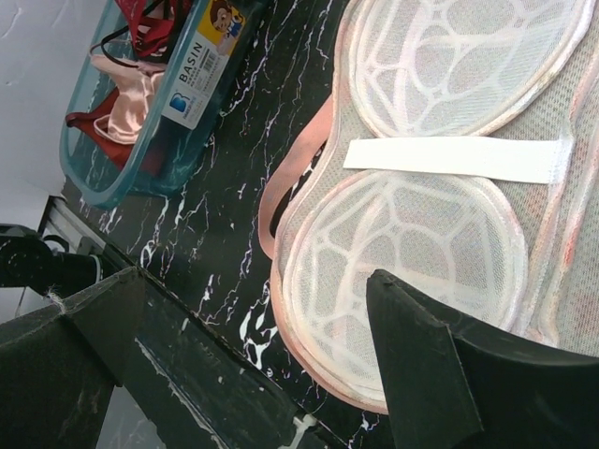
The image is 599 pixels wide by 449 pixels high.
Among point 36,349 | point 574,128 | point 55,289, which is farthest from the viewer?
point 55,289

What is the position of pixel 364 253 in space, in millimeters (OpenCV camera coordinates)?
(44, 20, 284)

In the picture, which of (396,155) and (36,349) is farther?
(396,155)

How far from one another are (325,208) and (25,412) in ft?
0.786

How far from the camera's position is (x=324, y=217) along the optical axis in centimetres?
29.8

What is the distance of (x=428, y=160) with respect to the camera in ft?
0.841

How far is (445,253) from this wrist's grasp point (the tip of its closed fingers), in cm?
14.4

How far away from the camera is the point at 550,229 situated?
8.27 inches

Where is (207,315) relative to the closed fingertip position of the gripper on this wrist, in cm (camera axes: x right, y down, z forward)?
(-7.2, 6.9, 23.9)

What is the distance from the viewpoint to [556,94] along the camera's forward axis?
219 millimetres

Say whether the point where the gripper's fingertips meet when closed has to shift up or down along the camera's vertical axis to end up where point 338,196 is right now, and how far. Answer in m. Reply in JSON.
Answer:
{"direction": "up", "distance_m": 0.039}

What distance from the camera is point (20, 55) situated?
0.643m

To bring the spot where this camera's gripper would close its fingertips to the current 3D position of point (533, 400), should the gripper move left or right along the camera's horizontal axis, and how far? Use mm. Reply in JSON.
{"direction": "right", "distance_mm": 50}

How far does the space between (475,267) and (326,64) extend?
0.716 feet

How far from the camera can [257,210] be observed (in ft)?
1.221

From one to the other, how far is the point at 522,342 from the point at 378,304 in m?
0.056

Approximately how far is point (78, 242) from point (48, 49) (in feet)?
1.117

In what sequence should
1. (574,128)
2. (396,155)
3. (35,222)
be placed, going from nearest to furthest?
(574,128), (396,155), (35,222)

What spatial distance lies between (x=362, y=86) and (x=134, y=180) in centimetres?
23.1

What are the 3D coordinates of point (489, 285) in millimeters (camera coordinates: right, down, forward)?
(101, 33, 221)

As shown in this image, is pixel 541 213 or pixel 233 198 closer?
pixel 541 213

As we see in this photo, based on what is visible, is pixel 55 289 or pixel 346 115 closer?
pixel 346 115

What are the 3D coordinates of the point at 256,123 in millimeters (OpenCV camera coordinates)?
(-43, -100, 400)

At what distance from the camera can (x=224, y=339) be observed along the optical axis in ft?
1.216

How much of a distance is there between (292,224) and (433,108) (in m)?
0.126

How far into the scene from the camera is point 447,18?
0.280 m

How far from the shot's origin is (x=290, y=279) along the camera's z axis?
0.953 feet
